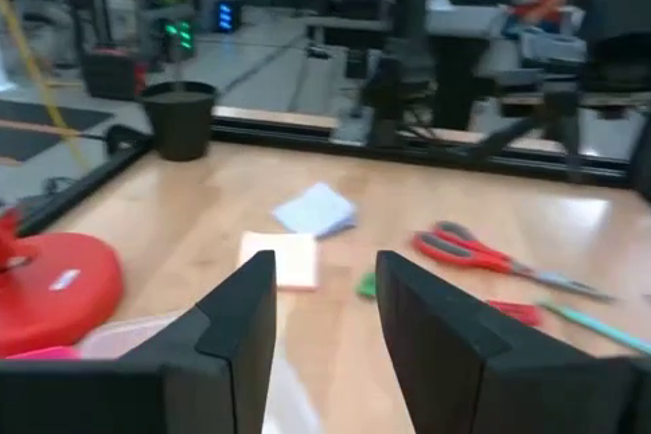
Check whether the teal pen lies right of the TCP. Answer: yes
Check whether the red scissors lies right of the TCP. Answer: yes
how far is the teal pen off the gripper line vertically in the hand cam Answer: down: 178 mm
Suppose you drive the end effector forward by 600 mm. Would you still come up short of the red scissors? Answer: no
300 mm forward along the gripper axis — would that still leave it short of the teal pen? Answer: no
